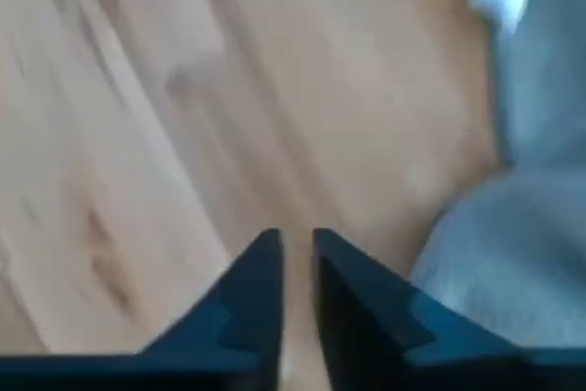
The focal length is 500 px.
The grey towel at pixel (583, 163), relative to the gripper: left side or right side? right
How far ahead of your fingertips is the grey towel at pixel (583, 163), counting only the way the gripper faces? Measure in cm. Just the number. 10.5
